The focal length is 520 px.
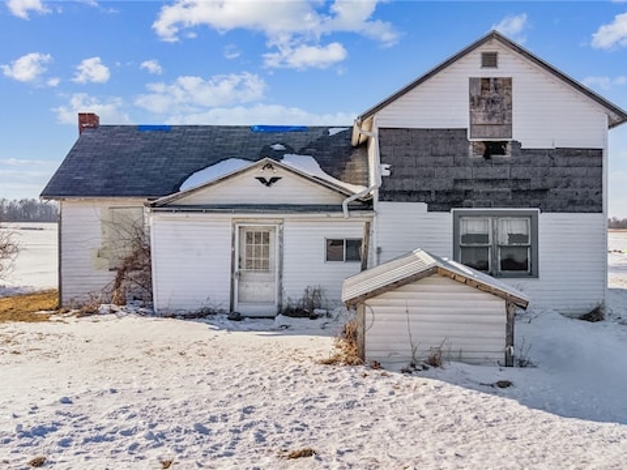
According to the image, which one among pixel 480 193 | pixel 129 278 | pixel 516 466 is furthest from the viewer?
pixel 129 278

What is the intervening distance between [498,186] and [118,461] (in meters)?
10.2

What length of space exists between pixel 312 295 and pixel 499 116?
6268 mm

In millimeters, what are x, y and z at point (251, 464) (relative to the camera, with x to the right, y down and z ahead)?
(-580, 2166, 4986)

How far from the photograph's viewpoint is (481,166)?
1233 centimetres

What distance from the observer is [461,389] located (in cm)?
700

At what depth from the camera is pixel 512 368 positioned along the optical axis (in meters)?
7.93

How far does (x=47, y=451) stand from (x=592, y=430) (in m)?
5.73

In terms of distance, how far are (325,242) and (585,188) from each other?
6.45 meters

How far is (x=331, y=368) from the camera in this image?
26.1 feet

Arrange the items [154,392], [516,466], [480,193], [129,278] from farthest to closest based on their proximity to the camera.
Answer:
1. [129,278]
2. [480,193]
3. [154,392]
4. [516,466]

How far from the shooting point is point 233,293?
1310 centimetres

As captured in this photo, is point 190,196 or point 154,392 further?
point 190,196

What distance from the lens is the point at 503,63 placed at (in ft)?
40.2

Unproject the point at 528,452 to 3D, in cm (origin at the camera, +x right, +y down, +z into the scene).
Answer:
(217, 219, 512)

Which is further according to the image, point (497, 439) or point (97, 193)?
point (97, 193)

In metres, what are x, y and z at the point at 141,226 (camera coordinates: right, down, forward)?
(-4.90, -0.25, 15.38)

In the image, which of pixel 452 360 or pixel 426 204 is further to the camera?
pixel 426 204

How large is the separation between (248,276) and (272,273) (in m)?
0.59

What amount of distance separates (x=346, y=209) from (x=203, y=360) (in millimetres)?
5249

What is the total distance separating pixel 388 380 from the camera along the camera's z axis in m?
7.37

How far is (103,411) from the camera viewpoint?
20.7 ft

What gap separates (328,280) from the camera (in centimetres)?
1294
